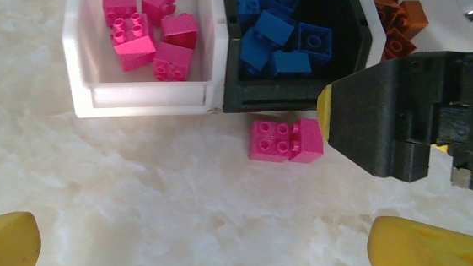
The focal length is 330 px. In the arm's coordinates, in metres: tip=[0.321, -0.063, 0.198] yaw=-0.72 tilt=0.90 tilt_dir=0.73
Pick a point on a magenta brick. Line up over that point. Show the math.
Magenta brick: at (179, 29)
Spot straight below the gripper: (166, 253)
Gap right in the image ~ -0.001 m
Gap up in the image ~ 0.188 m
Image right, in the arm's axes = (cos(yaw), sin(yaw)) = (cos(-0.72), sin(-0.72)) = (0.752, -0.659)
Image up, in the arm's axes = (-sin(yaw), cos(yaw)) = (0.659, 0.752)
Move = gap right * image right + gap up * image up = -0.001 * (0.752, -0.659) + 0.188 * (0.659, 0.752) = (0.123, 0.142) m
Target = tip + move = (0.321, -0.063) + (0.123, 0.142) = (0.444, 0.079) m
Distance to move = sqrt(0.123**2 + 0.142**2) = 0.188 m
Lined up before the move (within 0.02 m)? 0.188 >= 0.02, so no
